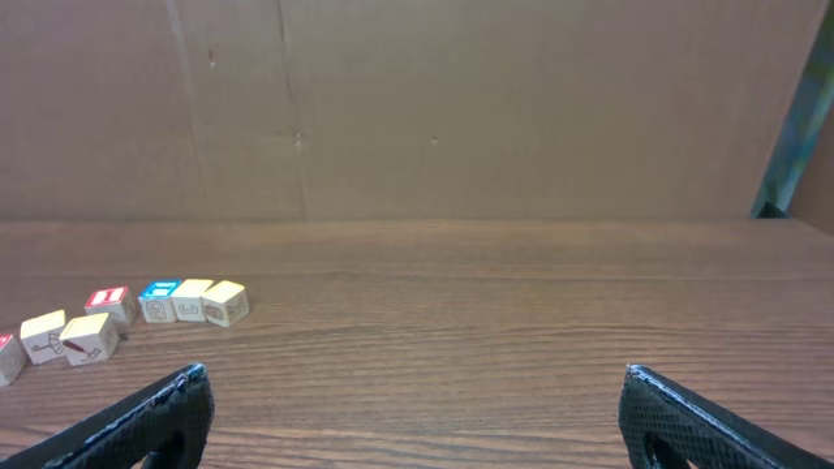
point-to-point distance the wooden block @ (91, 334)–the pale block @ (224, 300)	4.2 in
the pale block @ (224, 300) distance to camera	15.6 in
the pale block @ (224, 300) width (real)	1.7 in
